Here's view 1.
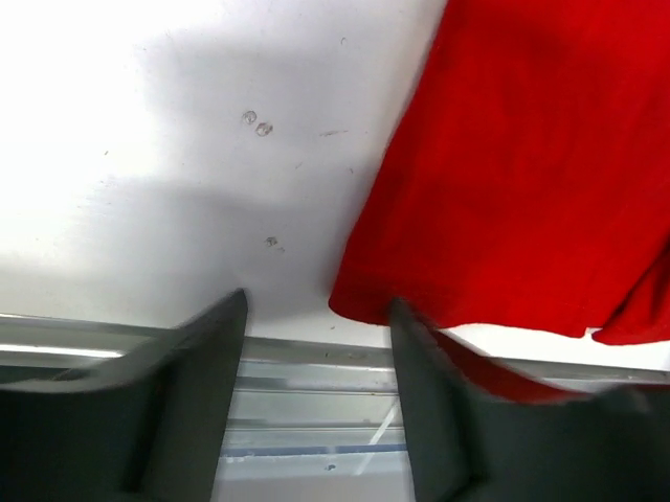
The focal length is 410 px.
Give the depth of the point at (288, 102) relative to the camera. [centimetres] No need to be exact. From the look of it, the point at (288, 102) is 11 cm from the camera.
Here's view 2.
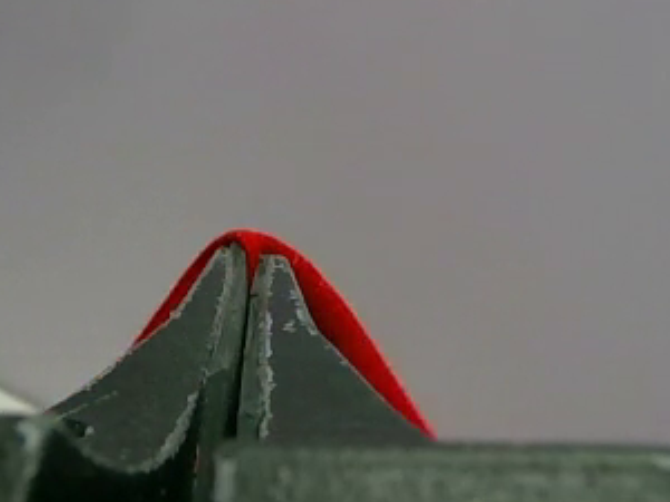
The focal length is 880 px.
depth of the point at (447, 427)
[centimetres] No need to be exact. The point at (447, 427) has a depth from the camera of 98 cm.
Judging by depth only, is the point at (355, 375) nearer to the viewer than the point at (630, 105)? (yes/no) Yes.
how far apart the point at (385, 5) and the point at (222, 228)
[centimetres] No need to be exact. The distance from the point at (385, 5) to the point at (222, 228) is 27 cm.
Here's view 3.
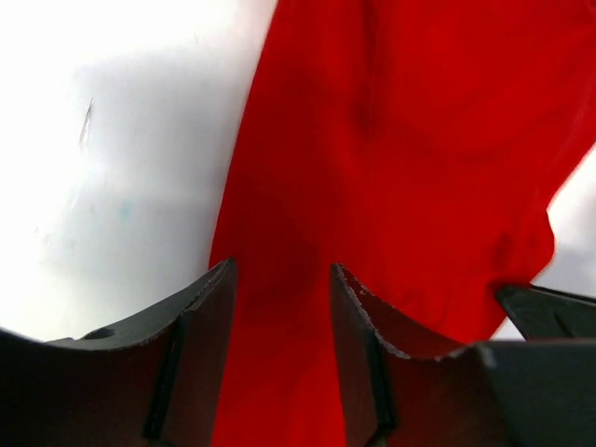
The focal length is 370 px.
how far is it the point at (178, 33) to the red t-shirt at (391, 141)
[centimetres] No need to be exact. Straight-line distance, the point at (178, 33) to the red t-shirt at (391, 141): 10 cm.
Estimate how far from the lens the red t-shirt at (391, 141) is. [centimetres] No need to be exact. From the lens, the red t-shirt at (391, 141) is about 18 cm away.
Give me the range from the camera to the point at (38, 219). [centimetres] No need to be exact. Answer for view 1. The z-distance from the camera to the point at (38, 219) is 12 cm.
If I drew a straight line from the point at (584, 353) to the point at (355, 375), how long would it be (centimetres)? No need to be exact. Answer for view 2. The straight-line distance between the point at (584, 353) and the point at (355, 375) is 89 cm.
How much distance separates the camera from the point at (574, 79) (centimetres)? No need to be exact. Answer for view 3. From the lens, the point at (574, 79) is about 21 cm away.
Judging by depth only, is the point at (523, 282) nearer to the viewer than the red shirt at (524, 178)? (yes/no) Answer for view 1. No.
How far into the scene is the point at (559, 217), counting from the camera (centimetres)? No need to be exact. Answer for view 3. The point at (559, 217) lies at roughly 27 cm from the camera.
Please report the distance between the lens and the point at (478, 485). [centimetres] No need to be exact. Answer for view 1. The point at (478, 485) lies at roughly 6 cm from the camera.
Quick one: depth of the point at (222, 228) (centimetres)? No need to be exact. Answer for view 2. The point at (222, 228) lies at roughly 87 cm from the camera.
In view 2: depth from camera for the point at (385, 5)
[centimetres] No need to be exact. The camera's distance to the point at (385, 5) comes out to 77 cm.
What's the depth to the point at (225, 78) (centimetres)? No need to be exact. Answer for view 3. From the lens, the point at (225, 78) is about 14 cm away.
